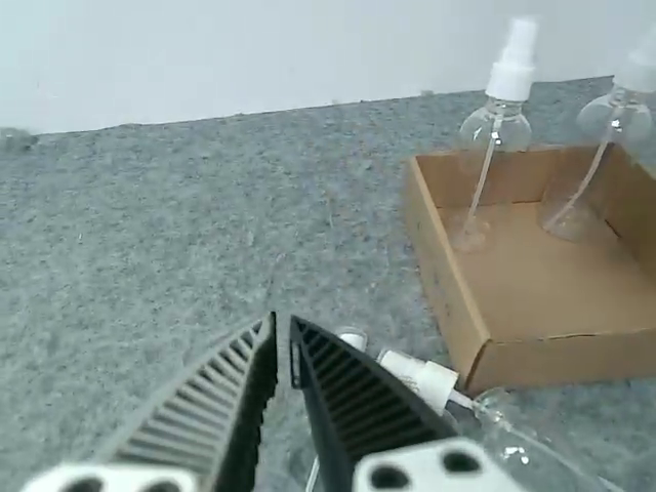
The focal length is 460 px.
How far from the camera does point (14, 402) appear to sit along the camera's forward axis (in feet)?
0.958

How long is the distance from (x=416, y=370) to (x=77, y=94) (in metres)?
0.482

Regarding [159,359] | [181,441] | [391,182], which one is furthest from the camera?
[391,182]

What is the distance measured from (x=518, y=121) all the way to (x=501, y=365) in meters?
0.166

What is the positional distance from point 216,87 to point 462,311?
15.85 inches

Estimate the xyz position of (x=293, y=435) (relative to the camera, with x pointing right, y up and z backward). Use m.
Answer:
(-0.019, -0.106, -0.267)

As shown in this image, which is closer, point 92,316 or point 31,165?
point 92,316

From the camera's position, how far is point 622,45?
0.559 meters

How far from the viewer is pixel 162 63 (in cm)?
51.0

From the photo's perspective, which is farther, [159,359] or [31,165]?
[31,165]

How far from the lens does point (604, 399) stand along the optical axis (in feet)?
0.893

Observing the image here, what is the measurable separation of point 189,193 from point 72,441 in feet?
0.754

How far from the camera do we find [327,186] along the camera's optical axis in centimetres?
43.8

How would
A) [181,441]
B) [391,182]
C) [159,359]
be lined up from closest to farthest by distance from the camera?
[181,441] → [159,359] → [391,182]

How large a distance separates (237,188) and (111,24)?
22.2cm

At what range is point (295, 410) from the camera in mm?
276

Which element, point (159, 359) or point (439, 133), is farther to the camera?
point (439, 133)

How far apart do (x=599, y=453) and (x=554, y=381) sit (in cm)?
4.3

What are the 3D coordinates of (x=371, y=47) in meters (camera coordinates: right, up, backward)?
(0.051, 0.233, -0.532)

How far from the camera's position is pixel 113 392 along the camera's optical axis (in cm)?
29.8

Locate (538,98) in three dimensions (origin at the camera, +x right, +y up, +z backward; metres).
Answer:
(0.248, 0.178, -0.544)

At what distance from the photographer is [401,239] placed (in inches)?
15.55

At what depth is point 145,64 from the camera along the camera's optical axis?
50.8 cm
